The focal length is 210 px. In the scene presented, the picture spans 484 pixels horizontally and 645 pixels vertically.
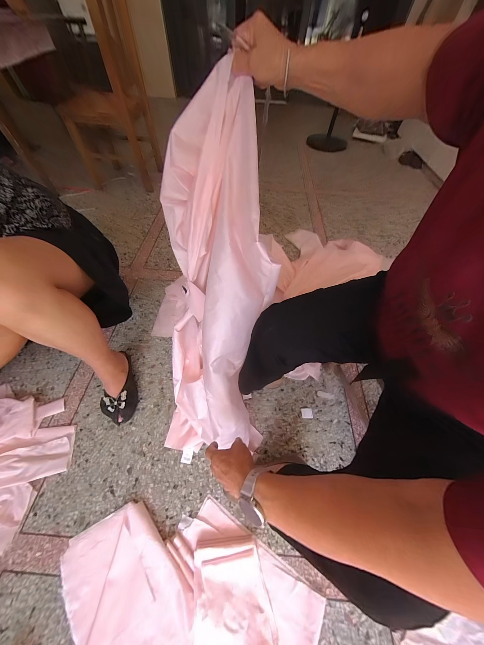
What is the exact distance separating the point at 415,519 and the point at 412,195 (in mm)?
2058

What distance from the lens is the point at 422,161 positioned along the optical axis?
5.593 feet

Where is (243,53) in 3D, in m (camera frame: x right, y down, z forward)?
(0.002, -0.449, 0.346)

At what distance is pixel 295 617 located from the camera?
481mm

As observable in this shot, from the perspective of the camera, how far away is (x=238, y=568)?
509 millimetres

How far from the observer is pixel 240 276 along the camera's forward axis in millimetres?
450

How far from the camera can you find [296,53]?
31.6 cm

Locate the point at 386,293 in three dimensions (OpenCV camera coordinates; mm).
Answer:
(238, -48, 341)

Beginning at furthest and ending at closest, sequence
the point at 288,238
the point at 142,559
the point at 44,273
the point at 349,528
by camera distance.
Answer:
the point at 288,238 > the point at 142,559 > the point at 44,273 > the point at 349,528

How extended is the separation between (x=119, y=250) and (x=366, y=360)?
1.229 metres

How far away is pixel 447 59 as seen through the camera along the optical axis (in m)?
0.250

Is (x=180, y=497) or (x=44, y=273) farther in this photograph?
(x=180, y=497)

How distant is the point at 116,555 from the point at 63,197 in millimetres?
1812

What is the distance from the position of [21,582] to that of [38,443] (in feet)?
0.977

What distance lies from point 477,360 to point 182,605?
751mm

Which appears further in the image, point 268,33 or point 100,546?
point 100,546

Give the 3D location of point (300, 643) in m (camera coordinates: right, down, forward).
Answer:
(0.130, 0.714, 0.460)

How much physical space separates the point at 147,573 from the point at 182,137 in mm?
983

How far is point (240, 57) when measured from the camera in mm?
347

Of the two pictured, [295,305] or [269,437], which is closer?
[295,305]

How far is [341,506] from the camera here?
20.8 centimetres

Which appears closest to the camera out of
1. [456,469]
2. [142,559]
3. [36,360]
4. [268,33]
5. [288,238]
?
[456,469]

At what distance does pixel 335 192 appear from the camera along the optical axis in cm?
160.6
